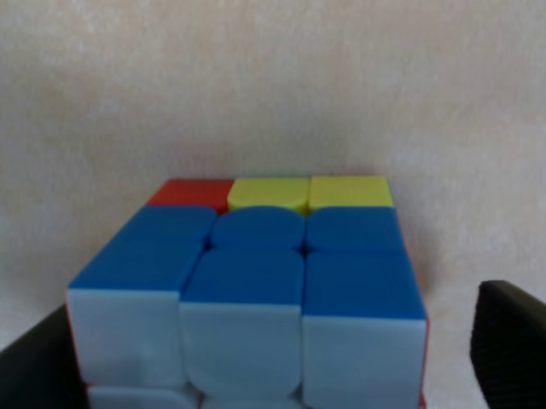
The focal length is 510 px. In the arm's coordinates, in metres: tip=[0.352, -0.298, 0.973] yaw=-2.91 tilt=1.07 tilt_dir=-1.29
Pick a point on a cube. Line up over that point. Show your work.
Cube: pixel (257, 282)
Where the gripper would land: (291, 339)
Gap right in the image ≈ -0.004 m
Gap up in the image ≈ -0.003 m
Image right, in the arm's axes = (cos(yaw), sin(yaw)) = (cos(-2.91), sin(-2.91)) = (-0.973, -0.230)
Image up, in the arm's axes = (-sin(yaw), cos(yaw)) = (0.230, -0.973)
Move = gap right × image right + gap up × image up = -0.004 × (-0.973, -0.230) + (-0.003) × (0.230, -0.973) = (0.003, 0.004) m
New position = tip + move = (0.352, -0.298) + (0.003, 0.004) = (0.355, -0.294) m
Length of the move = √(0.003² + 0.004²) = 0.005 m
Lined up before the move (within 0.02 m)? 0.005 < 0.02, so yes
